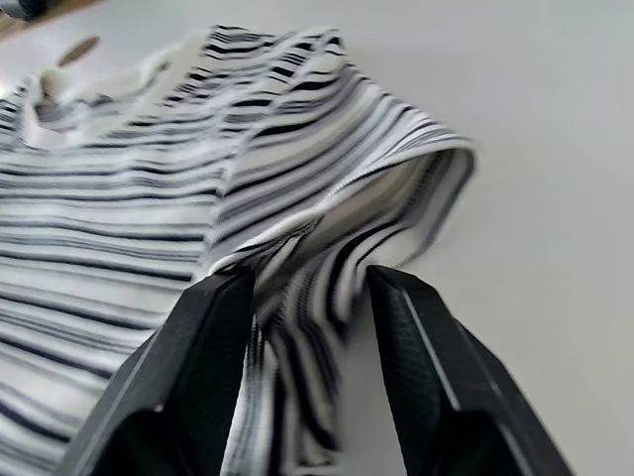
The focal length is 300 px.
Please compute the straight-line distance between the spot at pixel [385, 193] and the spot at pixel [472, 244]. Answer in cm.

3.2 centimeters

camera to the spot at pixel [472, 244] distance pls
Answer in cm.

9.4 centimeters

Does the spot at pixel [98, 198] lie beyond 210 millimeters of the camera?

no

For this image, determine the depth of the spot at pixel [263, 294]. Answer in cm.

9.8 centimeters

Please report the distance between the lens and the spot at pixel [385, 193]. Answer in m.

0.103 meters

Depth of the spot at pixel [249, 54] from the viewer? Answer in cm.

17.5 centimeters

